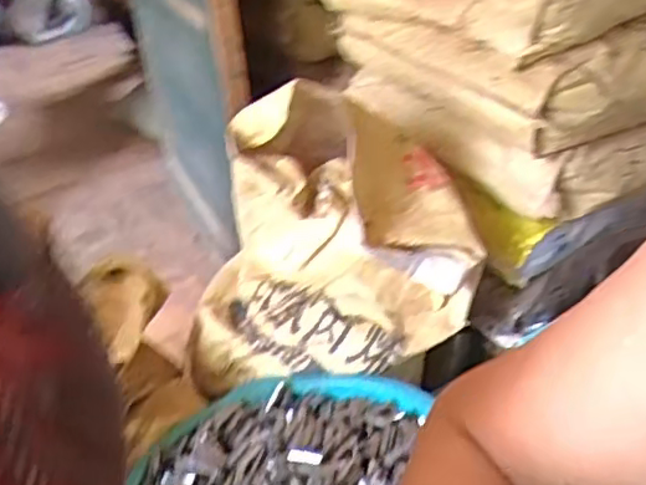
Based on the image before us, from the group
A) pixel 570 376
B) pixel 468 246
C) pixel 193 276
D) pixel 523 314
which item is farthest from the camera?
pixel 193 276

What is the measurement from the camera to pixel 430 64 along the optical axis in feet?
3.20

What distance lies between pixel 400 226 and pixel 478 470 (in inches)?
21.02

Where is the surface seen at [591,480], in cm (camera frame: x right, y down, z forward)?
(11.6, 10.2, 31.3)

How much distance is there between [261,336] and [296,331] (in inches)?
2.80

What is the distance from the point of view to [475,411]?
361mm

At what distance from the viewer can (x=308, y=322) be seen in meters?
0.92

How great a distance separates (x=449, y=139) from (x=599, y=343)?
75.7 centimetres

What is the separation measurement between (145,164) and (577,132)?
1.50 metres

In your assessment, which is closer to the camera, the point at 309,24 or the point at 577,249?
the point at 577,249

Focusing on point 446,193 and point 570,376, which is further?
point 446,193

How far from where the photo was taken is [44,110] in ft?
8.19

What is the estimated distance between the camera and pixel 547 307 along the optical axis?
102.1cm

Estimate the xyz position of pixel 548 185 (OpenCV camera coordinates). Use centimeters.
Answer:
(27.7, -6.9, 89.6)

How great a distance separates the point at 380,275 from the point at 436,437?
58.1 cm

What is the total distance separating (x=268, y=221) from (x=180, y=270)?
1.826ft

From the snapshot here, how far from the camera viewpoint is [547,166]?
883 millimetres

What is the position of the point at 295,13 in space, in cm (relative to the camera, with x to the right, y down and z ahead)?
(-4.5, -37.0, 118.0)

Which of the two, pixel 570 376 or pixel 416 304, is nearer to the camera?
pixel 570 376

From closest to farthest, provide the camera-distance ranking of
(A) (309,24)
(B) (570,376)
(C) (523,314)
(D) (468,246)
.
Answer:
1. (B) (570,376)
2. (D) (468,246)
3. (C) (523,314)
4. (A) (309,24)

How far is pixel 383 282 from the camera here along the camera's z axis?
0.95 metres

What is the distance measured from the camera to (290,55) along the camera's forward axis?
4.173ft

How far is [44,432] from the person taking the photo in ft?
0.85
